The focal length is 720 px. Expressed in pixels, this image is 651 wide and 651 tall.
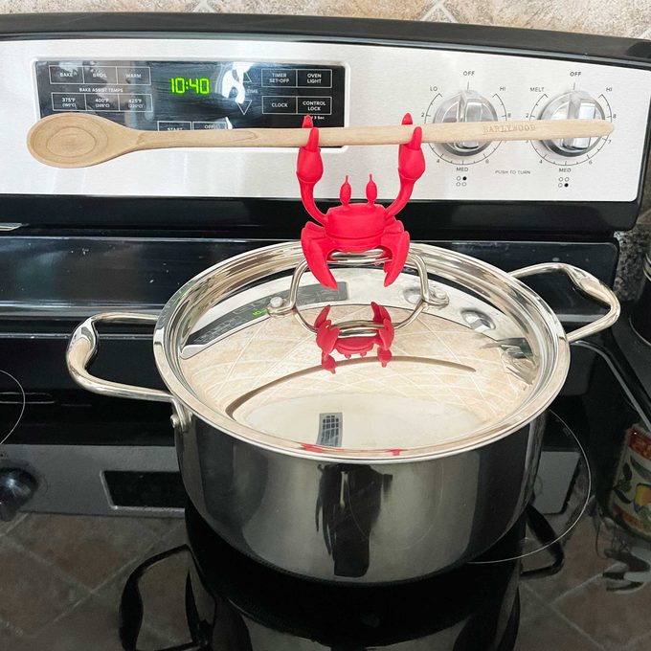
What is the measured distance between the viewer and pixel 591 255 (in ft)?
2.19

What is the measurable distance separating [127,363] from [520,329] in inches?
13.8

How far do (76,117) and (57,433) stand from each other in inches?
9.7

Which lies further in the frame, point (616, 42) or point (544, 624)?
point (616, 42)

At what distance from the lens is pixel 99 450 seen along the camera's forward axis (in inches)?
22.0

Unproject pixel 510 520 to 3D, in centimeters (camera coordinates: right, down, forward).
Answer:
(11, 12, 44)

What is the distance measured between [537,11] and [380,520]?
1.65 feet

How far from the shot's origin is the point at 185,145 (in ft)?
1.57

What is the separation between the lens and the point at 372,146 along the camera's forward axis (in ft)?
2.02

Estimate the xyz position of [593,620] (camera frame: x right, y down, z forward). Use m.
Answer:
(0.16, 0.17, 0.42)

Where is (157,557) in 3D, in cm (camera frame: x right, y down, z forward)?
(-11, 15, 47)

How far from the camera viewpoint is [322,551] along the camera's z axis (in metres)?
0.41

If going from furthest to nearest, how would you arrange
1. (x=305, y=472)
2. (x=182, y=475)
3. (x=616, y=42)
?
(x=616, y=42) > (x=182, y=475) > (x=305, y=472)

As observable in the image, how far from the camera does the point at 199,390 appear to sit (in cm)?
45

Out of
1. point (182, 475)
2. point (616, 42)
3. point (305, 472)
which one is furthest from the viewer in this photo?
point (616, 42)

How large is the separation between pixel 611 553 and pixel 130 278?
464mm

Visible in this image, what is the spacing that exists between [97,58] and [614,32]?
1.52ft

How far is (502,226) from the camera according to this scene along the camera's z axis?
65cm

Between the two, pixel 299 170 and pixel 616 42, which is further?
pixel 616 42

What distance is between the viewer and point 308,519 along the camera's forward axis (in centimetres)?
40

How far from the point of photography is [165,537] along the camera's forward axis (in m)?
0.49

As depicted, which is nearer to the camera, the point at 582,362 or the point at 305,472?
the point at 305,472

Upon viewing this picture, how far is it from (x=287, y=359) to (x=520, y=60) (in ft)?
1.05
